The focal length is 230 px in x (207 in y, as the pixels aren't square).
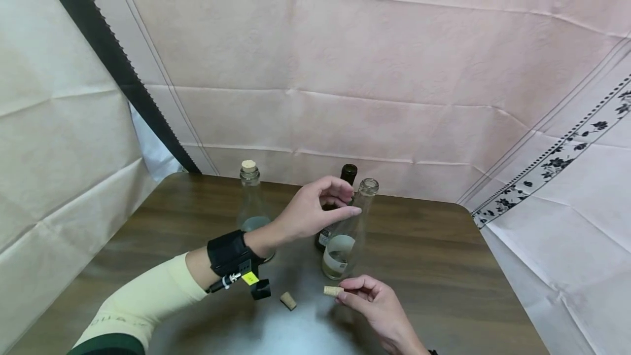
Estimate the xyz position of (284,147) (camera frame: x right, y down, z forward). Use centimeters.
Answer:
(-9.0, -9.1, 64.1)

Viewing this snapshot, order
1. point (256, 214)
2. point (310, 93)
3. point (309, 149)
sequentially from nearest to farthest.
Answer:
1. point (256, 214)
2. point (310, 93)
3. point (309, 149)

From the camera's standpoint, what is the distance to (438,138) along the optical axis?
0.589 m

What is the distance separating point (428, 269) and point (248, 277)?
477 millimetres

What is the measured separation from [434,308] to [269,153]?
583mm

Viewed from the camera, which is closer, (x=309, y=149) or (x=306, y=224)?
(x=306, y=224)

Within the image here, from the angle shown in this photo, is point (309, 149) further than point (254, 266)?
Yes

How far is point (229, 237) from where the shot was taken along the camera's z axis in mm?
344

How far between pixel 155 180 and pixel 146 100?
0.303 m

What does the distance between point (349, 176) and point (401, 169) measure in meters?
0.315

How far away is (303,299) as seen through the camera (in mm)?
502

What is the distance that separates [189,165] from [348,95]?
54.9cm

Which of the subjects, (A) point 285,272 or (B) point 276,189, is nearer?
(A) point 285,272

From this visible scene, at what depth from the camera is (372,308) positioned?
36.8cm

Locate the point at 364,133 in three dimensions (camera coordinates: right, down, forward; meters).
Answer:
(0.119, -0.122, 0.582)

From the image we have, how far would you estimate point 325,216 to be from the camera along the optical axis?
1.153 feet

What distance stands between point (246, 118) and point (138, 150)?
30.4 centimetres

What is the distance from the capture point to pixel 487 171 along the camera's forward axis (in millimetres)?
643

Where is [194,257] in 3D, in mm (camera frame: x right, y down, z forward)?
(-174, 125, 331)

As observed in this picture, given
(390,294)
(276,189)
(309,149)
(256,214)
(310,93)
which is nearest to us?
(390,294)

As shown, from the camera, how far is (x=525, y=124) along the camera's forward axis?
504 mm

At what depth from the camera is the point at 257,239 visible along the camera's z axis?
1.102ft

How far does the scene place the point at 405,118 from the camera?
1.775 feet
